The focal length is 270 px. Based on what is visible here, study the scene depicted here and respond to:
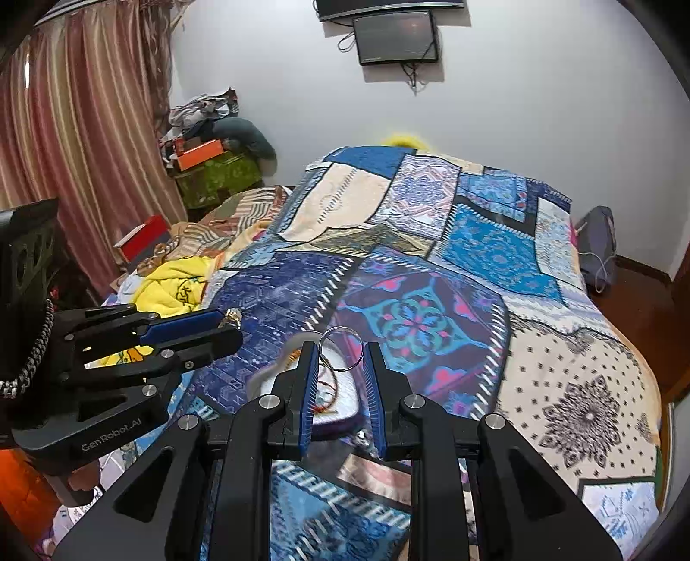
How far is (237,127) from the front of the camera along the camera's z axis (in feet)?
4.436

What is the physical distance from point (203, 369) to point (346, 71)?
1503 mm

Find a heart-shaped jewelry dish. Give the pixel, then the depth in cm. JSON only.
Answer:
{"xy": [340, 398], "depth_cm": 21.8}

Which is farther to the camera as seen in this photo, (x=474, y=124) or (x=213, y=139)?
(x=213, y=139)

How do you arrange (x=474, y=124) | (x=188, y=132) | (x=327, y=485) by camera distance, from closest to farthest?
(x=327, y=485) < (x=474, y=124) < (x=188, y=132)

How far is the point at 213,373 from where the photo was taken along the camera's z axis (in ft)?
0.873

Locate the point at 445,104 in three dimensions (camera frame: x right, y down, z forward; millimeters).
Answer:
(545, -900, 1020)

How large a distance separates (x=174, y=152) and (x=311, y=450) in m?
1.880

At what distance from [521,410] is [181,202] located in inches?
80.63

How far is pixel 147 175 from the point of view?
1.385 metres

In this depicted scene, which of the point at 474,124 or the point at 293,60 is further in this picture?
the point at 293,60

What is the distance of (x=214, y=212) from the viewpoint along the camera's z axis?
1.146m

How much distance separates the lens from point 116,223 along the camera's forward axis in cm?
129.8

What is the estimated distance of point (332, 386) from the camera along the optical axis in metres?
0.227

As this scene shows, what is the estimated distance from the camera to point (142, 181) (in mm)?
1369

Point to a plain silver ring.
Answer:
(340, 348)

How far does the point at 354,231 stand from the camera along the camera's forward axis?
527mm

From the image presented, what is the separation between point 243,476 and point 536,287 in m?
0.514

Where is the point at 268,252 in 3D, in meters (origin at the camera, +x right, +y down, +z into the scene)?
(-0.115, -0.057, 0.444)
